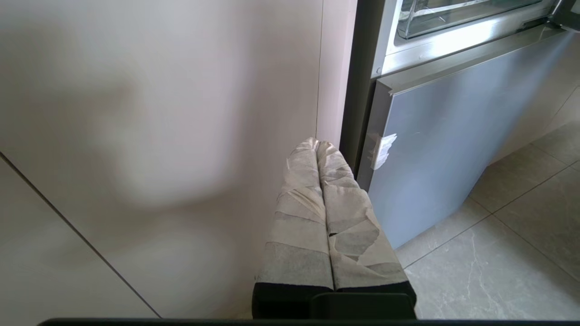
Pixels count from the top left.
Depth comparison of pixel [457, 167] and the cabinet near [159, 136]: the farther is pixel [457, 167].
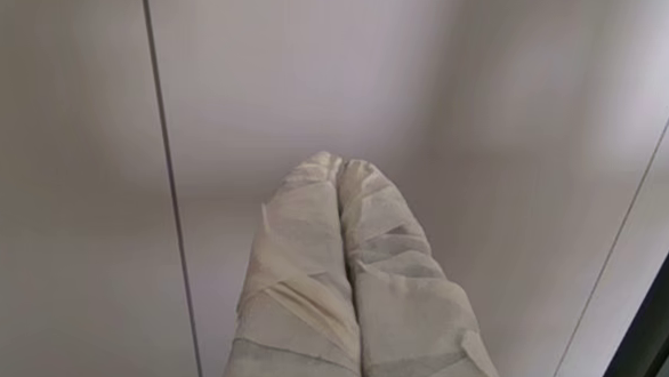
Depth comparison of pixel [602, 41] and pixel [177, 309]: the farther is pixel [177, 309].
